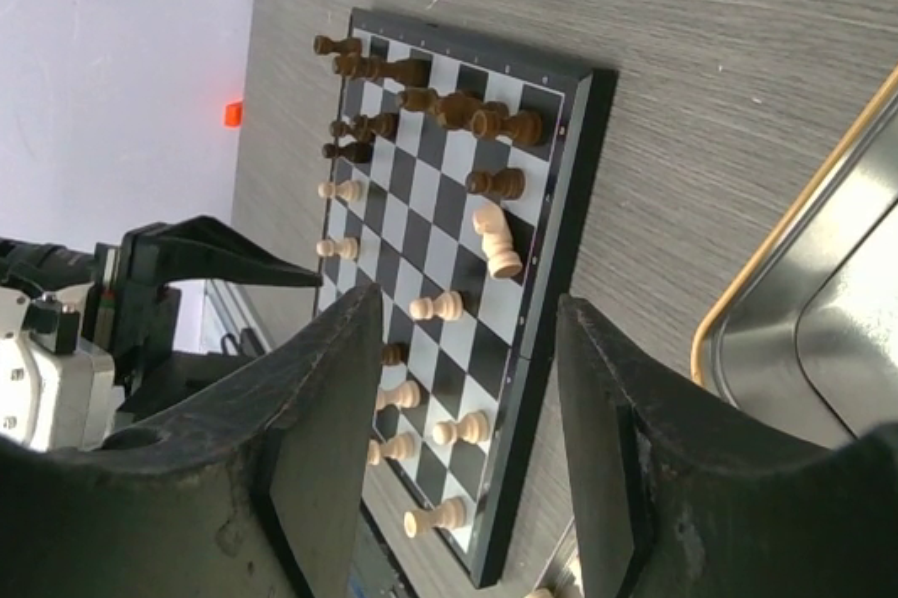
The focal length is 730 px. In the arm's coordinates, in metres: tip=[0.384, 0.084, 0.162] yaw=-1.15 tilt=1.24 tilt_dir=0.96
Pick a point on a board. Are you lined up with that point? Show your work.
Board: pixel (553, 223)
Spot straight below the gripper: (852, 296)
Error right in the picture ~ -0.137 m
Error up in the picture ~ 0.031 m
Picture right, in the arm's axes = (cos(yaw), sin(yaw)) = (cos(-1.15), sin(-1.15)) = (0.408, -0.913)
Picture up, in the arm's axes = (-sin(yaw), cos(yaw)) = (0.913, 0.408)
Move = error right * picture right + error up * picture up = -0.137 * (0.408, -0.913) + 0.031 * (0.913, 0.408) = (-0.028, 0.138) m
New position = tip + move = (0.384, 0.084) + (-0.028, 0.138) = (0.356, 0.222) m
Distance to move = sqrt((-0.028)**2 + 0.138**2) = 0.141 m
Lined up (within 0.02 m)? 0.141 >= 0.02, so no
